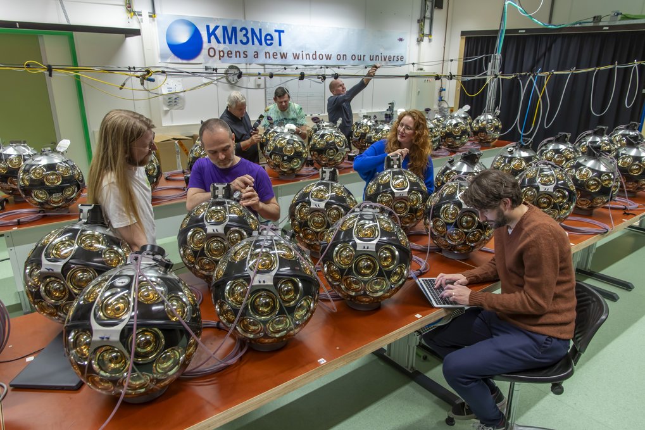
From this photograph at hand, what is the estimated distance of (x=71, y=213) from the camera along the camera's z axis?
3092mm

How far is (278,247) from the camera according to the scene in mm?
1454

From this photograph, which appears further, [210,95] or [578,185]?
[210,95]

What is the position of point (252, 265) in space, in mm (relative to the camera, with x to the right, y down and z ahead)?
(-228, 163, 1390)

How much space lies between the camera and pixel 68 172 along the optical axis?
2895 mm

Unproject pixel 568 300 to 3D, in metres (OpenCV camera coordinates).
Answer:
(1.06, 0.37, 1.84)

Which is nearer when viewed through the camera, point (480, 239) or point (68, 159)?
point (480, 239)

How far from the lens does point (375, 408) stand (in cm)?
240

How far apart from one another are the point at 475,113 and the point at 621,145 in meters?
6.69

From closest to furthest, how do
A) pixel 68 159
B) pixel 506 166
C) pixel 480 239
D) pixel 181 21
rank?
1. pixel 480 239
2. pixel 68 159
3. pixel 506 166
4. pixel 181 21

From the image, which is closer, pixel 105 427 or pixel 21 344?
pixel 105 427

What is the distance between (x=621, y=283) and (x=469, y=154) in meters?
2.29

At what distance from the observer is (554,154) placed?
4078 millimetres

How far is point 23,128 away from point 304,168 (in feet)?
14.6

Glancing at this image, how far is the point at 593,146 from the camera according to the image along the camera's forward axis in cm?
329

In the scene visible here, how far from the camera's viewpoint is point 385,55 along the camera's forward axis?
9445 millimetres

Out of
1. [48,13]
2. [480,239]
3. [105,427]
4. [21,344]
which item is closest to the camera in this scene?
[105,427]

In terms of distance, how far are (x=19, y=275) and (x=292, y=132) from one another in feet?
7.65

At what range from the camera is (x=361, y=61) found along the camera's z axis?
9055 millimetres

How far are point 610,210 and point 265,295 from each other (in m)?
3.12

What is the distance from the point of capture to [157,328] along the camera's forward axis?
1169 millimetres

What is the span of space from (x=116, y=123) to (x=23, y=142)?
6.97 ft

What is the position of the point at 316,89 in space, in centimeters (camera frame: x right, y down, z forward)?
(-11, -245, 837)
